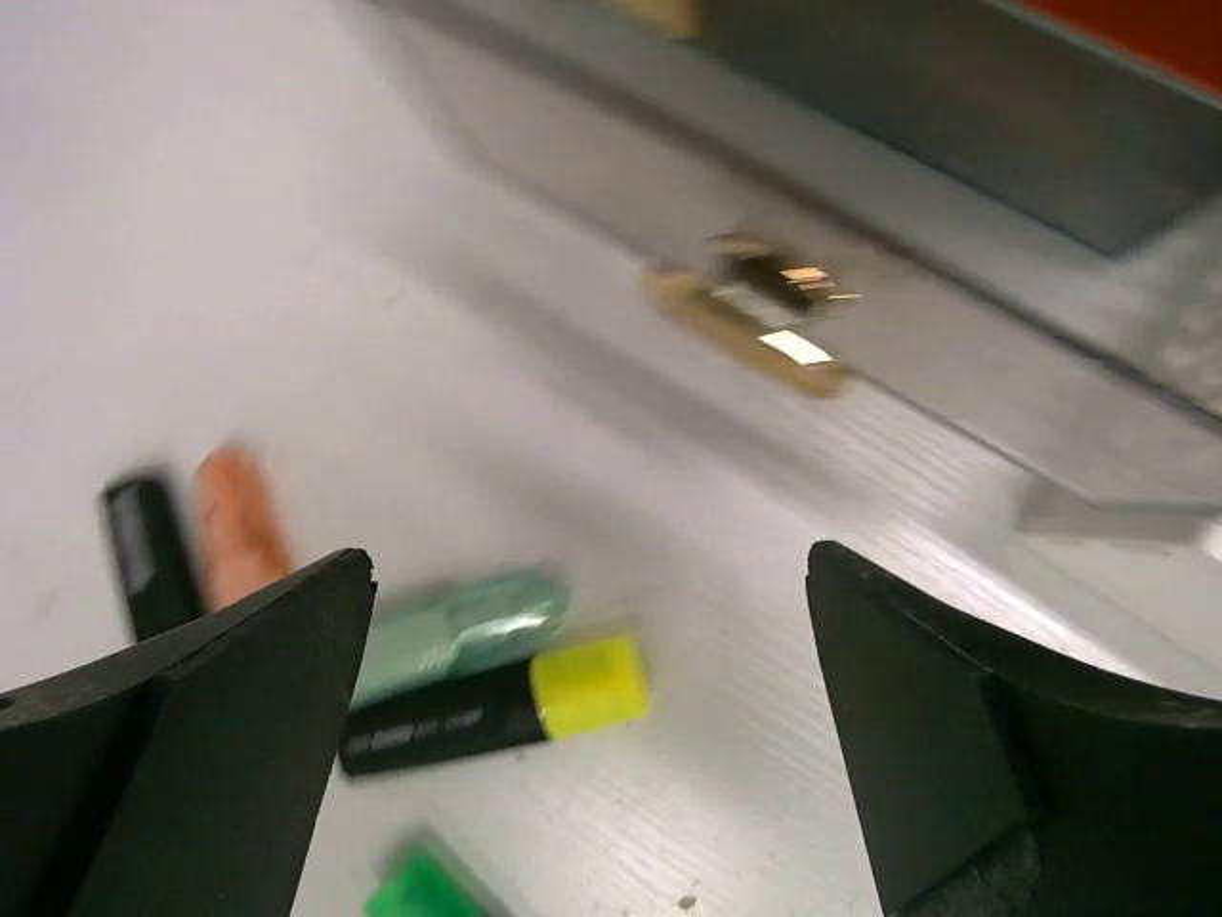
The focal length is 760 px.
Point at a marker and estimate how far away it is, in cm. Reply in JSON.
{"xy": [566, 692], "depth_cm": 23.1}
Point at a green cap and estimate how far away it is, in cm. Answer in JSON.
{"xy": [417, 889], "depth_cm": 23.6}
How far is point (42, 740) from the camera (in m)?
0.065
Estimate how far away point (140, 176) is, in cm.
27.7
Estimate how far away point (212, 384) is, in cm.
26.9
